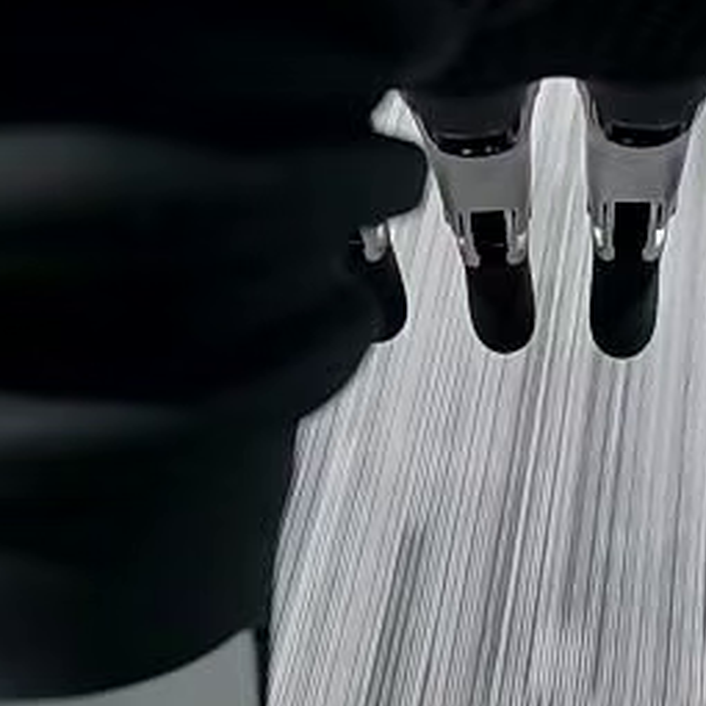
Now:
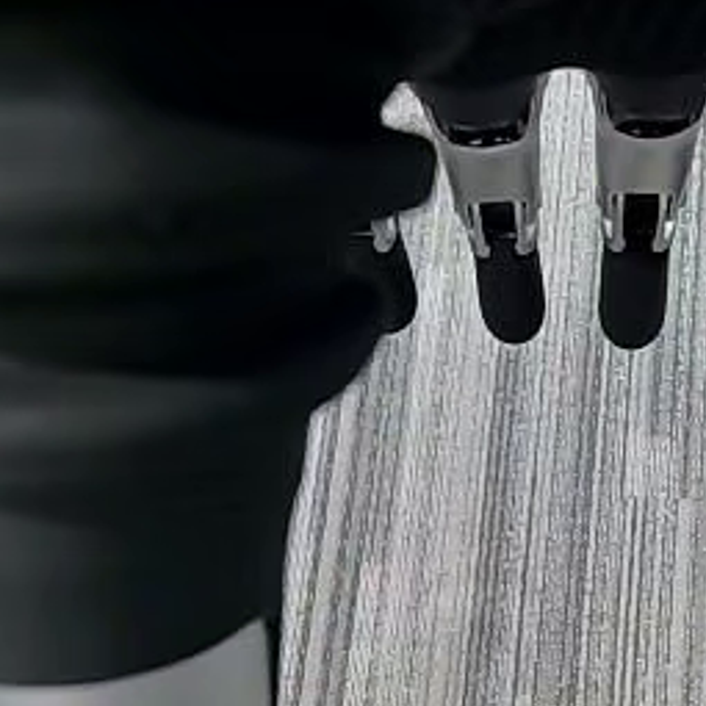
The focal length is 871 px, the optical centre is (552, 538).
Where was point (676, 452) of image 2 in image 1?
[587, 648]
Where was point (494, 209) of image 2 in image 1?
on the gripper
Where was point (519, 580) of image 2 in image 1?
out of view
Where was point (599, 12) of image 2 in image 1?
on the gripper
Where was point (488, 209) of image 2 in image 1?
on the gripper
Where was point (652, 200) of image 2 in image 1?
on the gripper
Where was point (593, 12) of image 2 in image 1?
on the gripper
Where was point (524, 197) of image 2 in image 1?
on the gripper
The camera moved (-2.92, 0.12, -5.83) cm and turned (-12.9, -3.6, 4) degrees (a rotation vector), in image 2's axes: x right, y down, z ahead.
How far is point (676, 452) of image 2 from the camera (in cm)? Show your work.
In image 1: (587, 648)
Lens distortion: small
Without the rotation = (587, 648) rotated by (12.9, 3.6, -4) degrees = (643, 447)
Disparity in x = 643 - 676 = -33 px
Pixels from centre = 643 - 552 = 91 px
Depth = (focal length * move right - pixels from centre * move ahead) / disparity = (871 * (-2.92) - 91 * (-5.83)) / (-33) = (-2543.32 - (-530.53)) / (-33) = -2012.79 / (-33) = 61.0 cm
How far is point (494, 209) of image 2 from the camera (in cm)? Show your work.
In image 1: it moves with the camera, so can't triangulate
Depth ~ 15.9 cm
